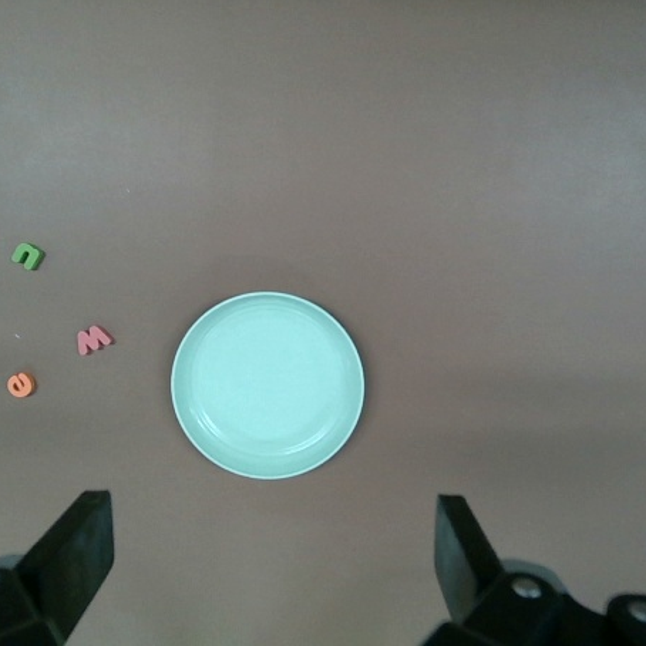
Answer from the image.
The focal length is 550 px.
> Left or right: which way must the jaws travel to line up with the mint-green plate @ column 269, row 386?
From what I can see, left.
> Give me the depth of the mint-green plate.
About 58.4cm.
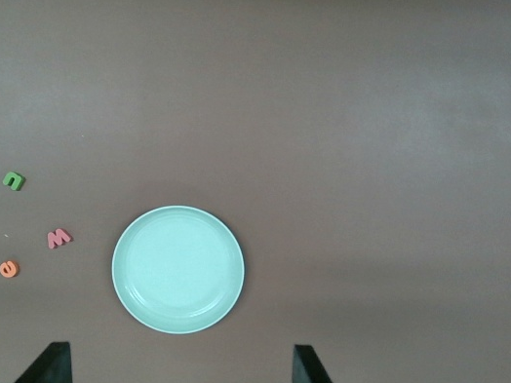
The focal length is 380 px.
> Left or right: which way must the jaws travel to line up with the mint-green plate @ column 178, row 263?
From what I can see, left.
> Give me the depth of the mint-green plate.
About 58.3cm.
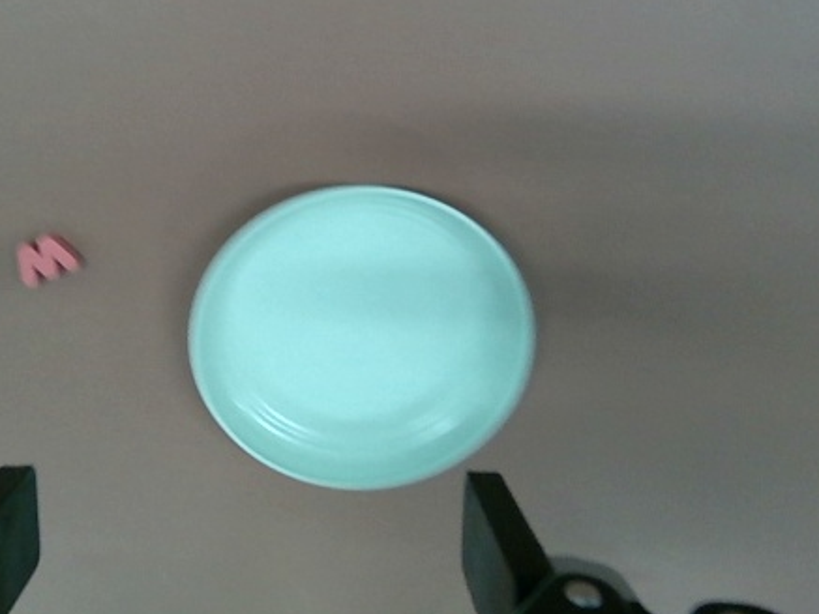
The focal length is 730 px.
> Left or right: which way must the jaws travel to line up with the mint-green plate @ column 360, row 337?
From what I can see, right.
> Give me the depth of the mint-green plate.
About 44.1cm.
